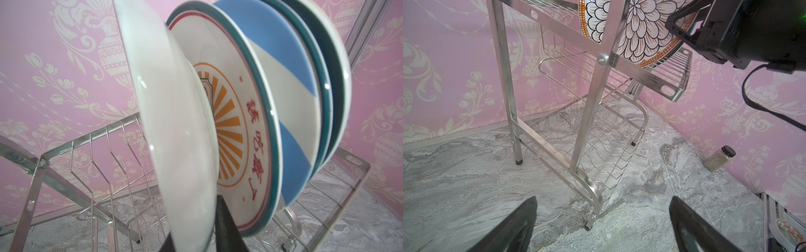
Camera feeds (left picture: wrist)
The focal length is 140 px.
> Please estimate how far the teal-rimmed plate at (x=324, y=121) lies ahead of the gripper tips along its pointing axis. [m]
Approx. 0.007 m.
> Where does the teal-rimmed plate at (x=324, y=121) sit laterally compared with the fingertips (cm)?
Maybe 6.8 cm to the right.
